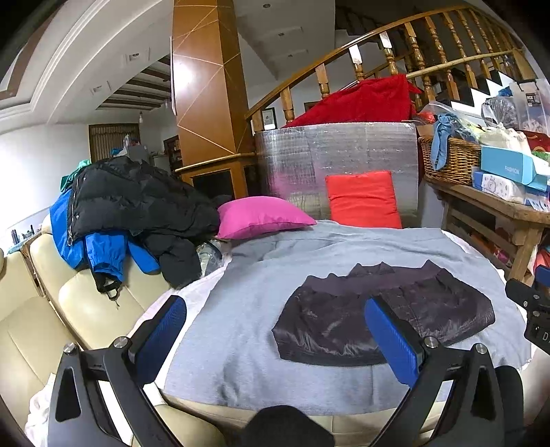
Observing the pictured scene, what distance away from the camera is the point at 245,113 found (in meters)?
1.242

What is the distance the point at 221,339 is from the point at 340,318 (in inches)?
11.54

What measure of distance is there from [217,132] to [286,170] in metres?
0.490

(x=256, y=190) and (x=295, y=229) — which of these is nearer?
(x=295, y=229)

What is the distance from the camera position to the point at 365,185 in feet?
3.673

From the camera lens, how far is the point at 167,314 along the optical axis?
90 millimetres

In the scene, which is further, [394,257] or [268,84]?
[268,84]

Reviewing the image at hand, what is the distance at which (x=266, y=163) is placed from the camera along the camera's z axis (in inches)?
50.54

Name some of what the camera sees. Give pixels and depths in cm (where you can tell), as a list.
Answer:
- sofa (86, 303)
- grey sheet (241, 327): 50.5 cm

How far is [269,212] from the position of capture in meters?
0.858

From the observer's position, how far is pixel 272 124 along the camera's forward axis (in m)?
4.261

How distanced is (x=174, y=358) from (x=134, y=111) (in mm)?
5611

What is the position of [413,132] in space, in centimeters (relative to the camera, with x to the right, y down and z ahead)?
(82.5, -60.8, 93.7)

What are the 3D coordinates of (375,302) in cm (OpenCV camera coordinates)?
(5.5, 3.6, 10.2)

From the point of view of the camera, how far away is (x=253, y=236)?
89.2 centimetres

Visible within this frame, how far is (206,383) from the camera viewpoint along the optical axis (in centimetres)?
35.8

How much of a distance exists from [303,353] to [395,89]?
143.6cm

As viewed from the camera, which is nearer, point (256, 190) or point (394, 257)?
point (394, 257)
